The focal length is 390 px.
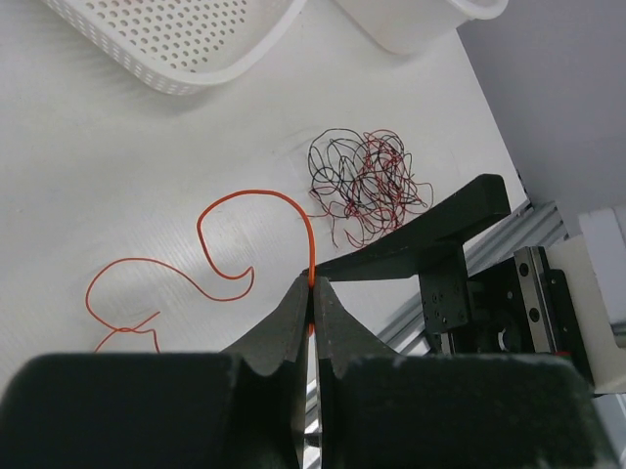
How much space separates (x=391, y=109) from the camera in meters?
0.557

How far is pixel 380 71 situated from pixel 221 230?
340 mm

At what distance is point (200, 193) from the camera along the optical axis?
41.7 centimetres

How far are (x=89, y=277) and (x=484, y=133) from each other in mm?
632

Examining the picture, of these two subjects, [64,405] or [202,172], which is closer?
[64,405]

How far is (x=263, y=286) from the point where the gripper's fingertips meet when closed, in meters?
0.293

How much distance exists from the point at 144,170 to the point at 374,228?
0.291 m

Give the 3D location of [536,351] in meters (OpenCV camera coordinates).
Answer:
(0.101, 0.046, 0.162)

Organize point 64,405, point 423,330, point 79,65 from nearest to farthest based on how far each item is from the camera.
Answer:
point 64,405, point 79,65, point 423,330

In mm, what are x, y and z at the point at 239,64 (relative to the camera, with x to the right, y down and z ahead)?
(-61, -170, 359)

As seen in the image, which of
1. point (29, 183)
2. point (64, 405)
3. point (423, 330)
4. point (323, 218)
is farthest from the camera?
point (423, 330)

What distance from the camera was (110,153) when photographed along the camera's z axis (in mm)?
381

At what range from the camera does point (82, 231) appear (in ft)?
1.196

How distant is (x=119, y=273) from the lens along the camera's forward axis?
1.228 ft

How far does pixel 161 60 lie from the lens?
1.340ft

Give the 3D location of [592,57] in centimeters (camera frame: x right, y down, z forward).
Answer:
(45.2, -29.5, 57.9)

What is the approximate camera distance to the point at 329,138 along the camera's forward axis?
1.641 ft

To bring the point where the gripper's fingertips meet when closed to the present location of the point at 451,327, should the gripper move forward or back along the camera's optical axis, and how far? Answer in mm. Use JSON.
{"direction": "forward", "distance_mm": 60}

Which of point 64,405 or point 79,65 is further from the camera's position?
point 79,65

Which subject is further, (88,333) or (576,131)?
(576,131)

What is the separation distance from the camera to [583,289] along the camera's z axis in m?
0.147

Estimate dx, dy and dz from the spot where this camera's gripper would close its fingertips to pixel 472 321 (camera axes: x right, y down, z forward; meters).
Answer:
(0.088, 0.022, 0.044)

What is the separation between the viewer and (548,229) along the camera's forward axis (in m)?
0.711

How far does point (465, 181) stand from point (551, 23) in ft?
0.951

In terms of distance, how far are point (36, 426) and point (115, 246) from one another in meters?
0.383

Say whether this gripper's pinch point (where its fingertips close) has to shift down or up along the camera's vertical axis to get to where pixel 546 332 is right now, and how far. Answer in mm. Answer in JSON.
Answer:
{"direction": "down", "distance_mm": 19}

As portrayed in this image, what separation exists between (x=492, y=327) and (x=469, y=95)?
1.877 feet
